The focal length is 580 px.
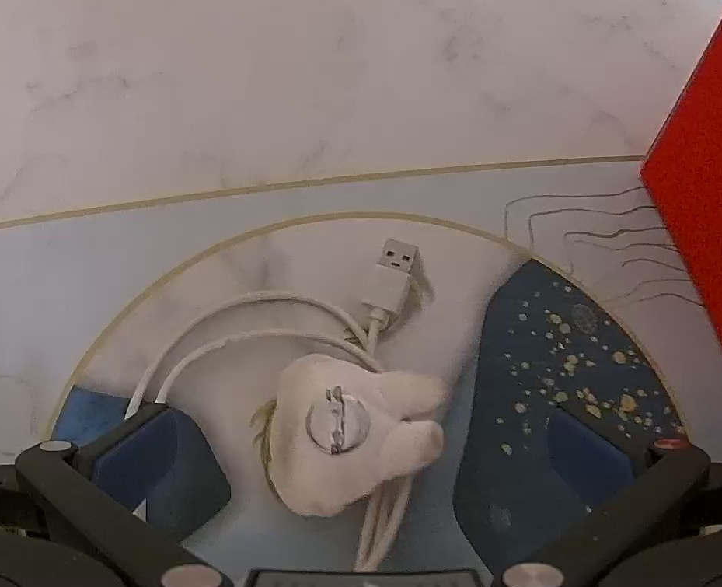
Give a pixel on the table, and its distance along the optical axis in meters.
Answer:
(214, 63), 0.295 meters

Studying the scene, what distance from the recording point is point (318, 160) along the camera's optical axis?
26.3cm

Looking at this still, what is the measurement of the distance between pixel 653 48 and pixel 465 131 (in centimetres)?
19.3

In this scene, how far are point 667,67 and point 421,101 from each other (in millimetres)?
195

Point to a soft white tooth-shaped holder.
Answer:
(350, 432)

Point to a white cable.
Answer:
[278, 333]

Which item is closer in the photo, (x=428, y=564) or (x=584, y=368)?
(x=428, y=564)

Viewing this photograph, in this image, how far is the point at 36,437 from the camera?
185 mm

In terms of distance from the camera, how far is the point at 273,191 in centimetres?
25.1

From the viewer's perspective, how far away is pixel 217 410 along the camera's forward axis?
19.9cm

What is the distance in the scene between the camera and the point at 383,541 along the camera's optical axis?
0.168 meters

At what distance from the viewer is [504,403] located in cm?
20.9

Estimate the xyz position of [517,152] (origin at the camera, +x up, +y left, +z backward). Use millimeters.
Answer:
(70, -78, -277)

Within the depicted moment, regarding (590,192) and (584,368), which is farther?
(590,192)

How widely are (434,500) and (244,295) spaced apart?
103 millimetres

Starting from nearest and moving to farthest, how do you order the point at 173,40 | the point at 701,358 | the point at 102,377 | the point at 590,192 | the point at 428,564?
the point at 428,564, the point at 102,377, the point at 701,358, the point at 590,192, the point at 173,40

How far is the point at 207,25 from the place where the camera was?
31.4 centimetres

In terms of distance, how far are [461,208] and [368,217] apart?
4.2 cm

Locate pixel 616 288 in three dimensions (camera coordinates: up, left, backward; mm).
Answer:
(2, -113, -240)

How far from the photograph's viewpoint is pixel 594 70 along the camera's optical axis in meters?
0.324
